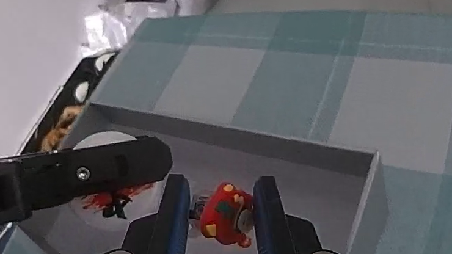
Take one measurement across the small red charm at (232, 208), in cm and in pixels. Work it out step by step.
Actual size: about 1.9 cm
Edge pixels: (219, 243), (241, 189)
Size in the image = sqrt((241 - 219)^2 + (243 - 189)^2) = 58 px
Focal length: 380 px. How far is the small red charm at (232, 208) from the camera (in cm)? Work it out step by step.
Depth = focal length * actual size / size in the image = 380 * 1.9 / 58 = 12.4 cm
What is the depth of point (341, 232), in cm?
17.0
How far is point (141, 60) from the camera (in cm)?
34.5
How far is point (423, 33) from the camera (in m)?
0.226
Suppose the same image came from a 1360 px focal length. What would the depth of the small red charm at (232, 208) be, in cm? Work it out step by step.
Depth = focal length * actual size / size in the image = 1360 * 1.9 / 58 = 44.6 cm
